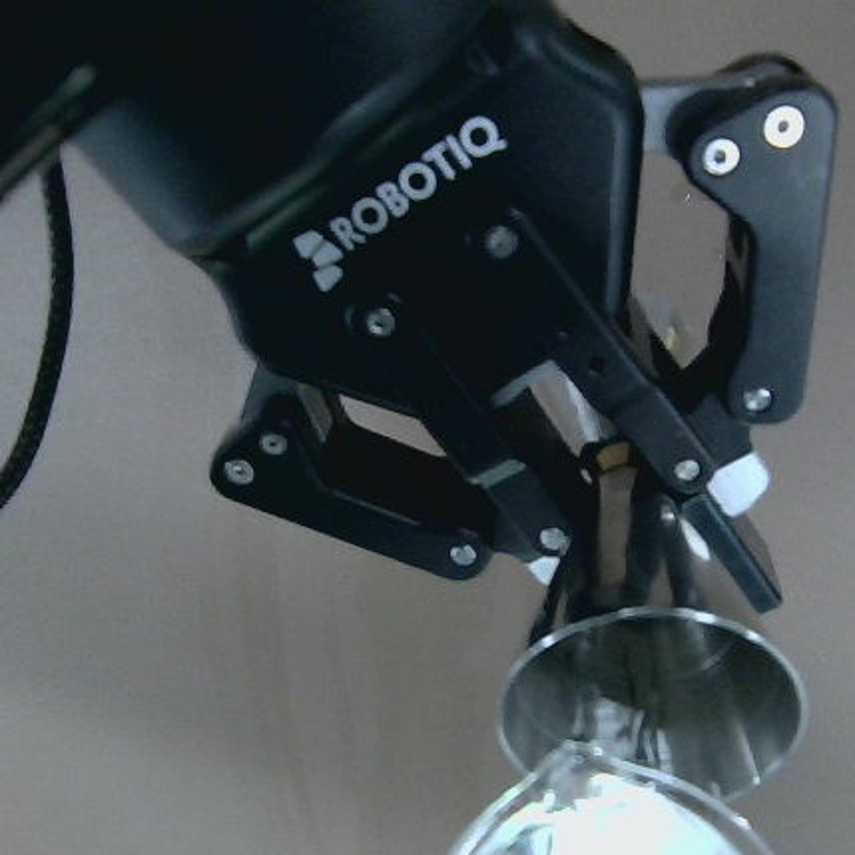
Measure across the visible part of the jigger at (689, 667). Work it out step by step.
Physical size: about 4.4 cm
Edge pixels: (545, 603), (802, 717)
Size in the image = sqrt((802 - 545)^2 + (717 - 603)^2) = 281 px
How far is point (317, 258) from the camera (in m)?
0.159
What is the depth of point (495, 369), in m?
0.169
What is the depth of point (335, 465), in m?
0.190
